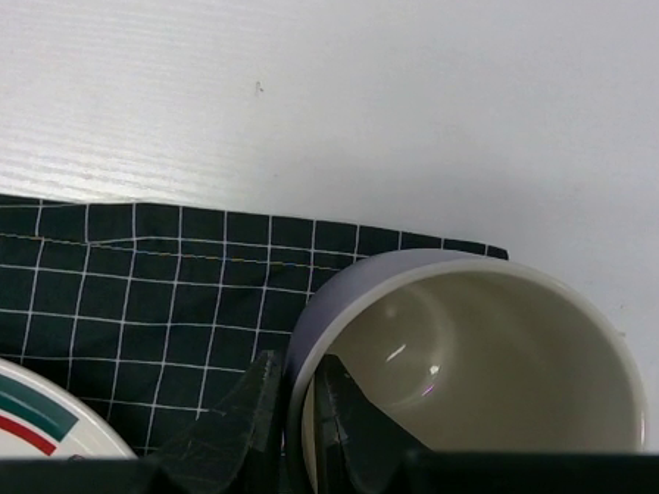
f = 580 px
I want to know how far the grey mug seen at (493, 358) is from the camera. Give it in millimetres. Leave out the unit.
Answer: 177
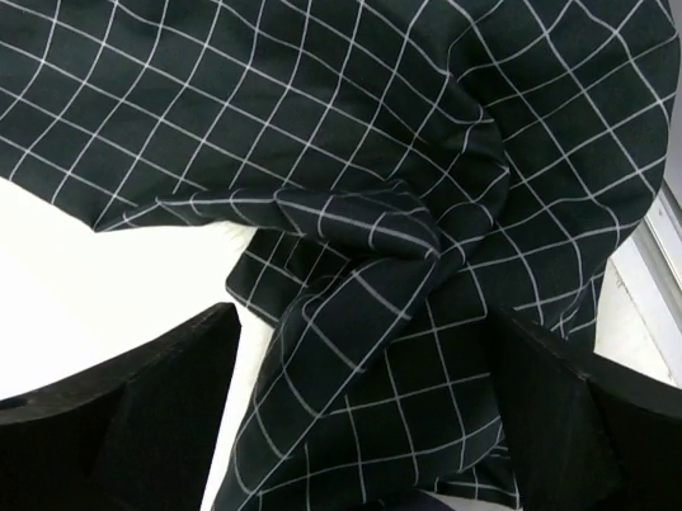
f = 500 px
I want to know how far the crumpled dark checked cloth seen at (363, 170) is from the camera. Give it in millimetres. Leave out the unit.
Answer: 192
